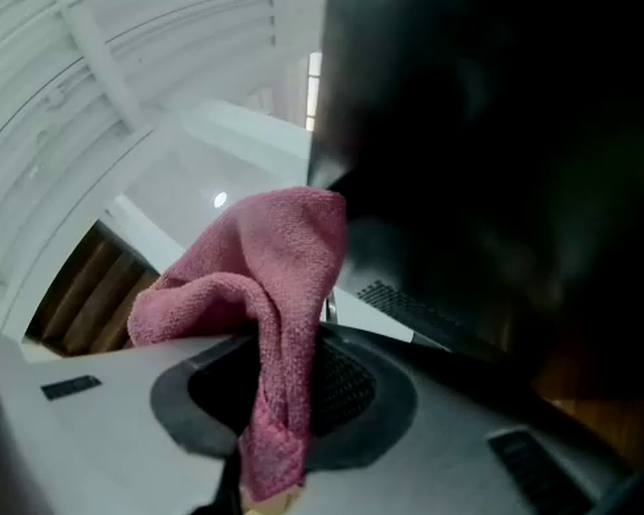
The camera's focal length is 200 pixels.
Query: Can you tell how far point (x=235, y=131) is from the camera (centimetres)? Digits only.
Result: 98.9
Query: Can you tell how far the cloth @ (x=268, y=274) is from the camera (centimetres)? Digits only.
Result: 9.3
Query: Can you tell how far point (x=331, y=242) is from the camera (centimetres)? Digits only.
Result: 9.7
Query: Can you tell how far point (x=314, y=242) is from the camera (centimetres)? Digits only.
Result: 9.3
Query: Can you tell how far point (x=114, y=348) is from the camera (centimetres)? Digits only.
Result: 131.1
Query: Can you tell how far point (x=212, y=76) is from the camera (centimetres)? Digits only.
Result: 119.7
